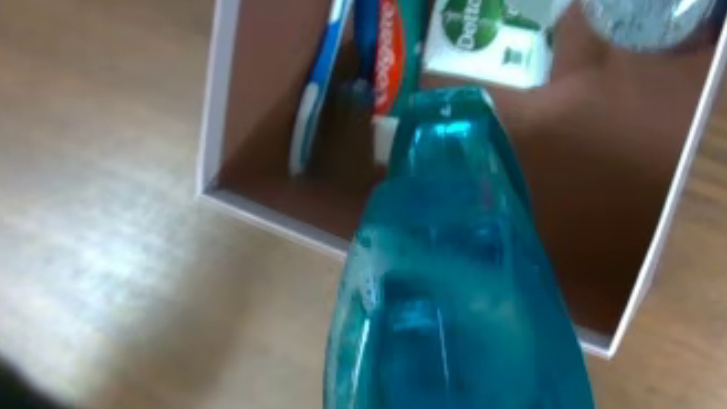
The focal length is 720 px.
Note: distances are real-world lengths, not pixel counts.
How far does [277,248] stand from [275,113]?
100mm

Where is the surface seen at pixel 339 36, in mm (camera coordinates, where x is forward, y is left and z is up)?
(356, 11, 82)

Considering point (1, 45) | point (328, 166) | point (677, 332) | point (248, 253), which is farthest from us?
point (1, 45)

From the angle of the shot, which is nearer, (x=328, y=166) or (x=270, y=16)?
(x=270, y=16)

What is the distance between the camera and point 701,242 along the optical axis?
0.309 meters

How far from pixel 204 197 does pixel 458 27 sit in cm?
13.5

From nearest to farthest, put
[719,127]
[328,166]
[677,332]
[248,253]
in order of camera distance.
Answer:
1. [719,127]
2. [677,332]
3. [328,166]
4. [248,253]

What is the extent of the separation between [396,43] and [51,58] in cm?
26.2

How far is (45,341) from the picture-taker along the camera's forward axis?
1.791 ft

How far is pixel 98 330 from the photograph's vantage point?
515 mm

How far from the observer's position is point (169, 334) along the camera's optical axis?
482 millimetres

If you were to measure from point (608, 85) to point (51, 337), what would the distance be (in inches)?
17.07

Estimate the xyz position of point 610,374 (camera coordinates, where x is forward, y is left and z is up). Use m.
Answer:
(0.340, -0.122, -0.084)

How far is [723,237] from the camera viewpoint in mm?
304

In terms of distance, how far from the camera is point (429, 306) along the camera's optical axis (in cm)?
9.4

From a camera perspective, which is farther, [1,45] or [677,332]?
[1,45]

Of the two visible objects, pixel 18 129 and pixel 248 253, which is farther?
pixel 18 129

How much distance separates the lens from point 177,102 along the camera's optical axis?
1.450ft

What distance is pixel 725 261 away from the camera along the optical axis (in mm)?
305

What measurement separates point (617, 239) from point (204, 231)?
0.249 m

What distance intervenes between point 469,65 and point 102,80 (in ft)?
0.851

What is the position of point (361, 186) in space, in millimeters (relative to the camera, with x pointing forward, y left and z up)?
(382, 0, 9)

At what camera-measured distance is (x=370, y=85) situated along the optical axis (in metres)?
0.354
